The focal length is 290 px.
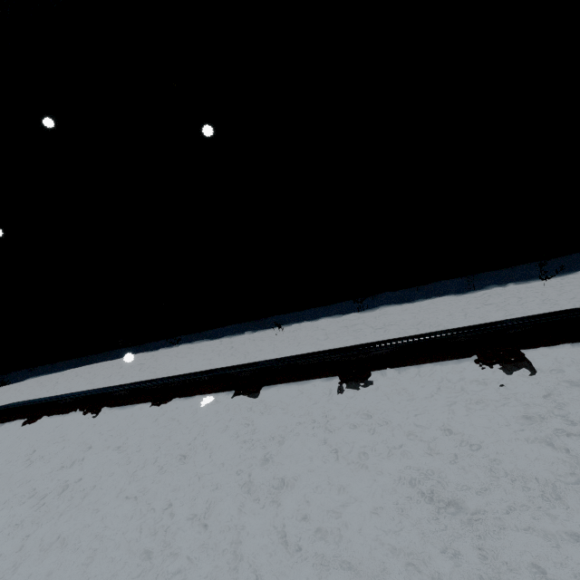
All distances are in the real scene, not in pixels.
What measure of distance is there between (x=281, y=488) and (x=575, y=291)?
275cm

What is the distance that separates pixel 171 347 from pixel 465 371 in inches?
155

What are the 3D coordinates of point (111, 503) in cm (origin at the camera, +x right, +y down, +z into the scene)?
(-114, 136, 185)

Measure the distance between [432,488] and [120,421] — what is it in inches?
104

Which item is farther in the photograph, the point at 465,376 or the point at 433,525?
the point at 465,376

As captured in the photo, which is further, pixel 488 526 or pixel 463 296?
pixel 463 296

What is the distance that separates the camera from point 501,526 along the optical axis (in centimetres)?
113

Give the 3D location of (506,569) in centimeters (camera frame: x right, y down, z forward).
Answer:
(75, 98, 101)

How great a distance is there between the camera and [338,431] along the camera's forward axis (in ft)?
5.97

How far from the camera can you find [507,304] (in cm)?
251

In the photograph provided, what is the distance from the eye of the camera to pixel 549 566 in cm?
98

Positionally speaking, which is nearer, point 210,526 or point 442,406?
point 210,526

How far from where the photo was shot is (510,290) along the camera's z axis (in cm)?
278

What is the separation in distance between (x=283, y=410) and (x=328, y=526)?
2.86 feet

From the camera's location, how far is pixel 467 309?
8.53 ft

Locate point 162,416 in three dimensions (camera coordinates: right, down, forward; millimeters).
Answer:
(-1114, 1106, 2537)

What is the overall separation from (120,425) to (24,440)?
46.6 inches

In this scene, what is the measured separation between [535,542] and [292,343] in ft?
7.27

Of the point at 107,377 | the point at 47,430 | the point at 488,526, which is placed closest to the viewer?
the point at 488,526

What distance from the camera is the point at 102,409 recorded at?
2988 mm

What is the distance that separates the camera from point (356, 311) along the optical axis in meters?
3.65

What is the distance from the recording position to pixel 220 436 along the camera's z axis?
2.11m

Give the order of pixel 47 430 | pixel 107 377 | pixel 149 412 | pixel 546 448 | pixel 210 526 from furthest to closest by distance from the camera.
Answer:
1. pixel 107 377
2. pixel 47 430
3. pixel 149 412
4. pixel 210 526
5. pixel 546 448
